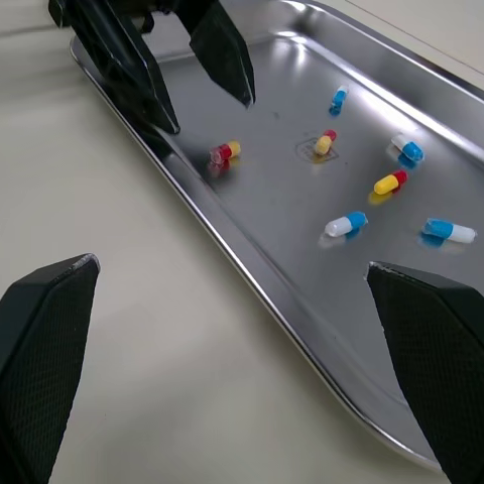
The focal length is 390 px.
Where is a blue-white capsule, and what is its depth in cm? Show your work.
Location: (442, 229)
Opposite edges: (425, 224), (474, 238)
Apparent size = sqrt((474 - 425)^2 + (238 - 224)^2) = 51 px
Physical size ≈ 2.4 cm
Distance from the camera = focal length * physical size / apparent size = 390 * 2.4 / 51 = 18.4 cm
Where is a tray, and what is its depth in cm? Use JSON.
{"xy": [267, 211], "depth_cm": 19.0}
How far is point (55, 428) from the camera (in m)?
0.07
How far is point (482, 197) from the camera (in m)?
0.21
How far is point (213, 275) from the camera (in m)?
0.16
